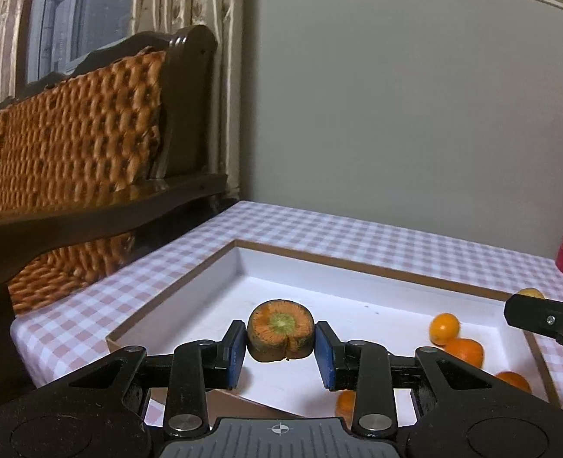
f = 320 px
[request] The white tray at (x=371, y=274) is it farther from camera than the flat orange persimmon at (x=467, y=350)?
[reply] Yep.
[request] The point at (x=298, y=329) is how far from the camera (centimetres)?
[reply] Roughly 13.8 cm from the viewpoint.
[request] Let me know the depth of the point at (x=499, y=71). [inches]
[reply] Roughly 18.1 in.
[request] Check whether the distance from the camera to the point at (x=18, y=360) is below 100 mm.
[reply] Nope.
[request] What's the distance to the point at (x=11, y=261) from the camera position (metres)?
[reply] It's 0.262 m away.
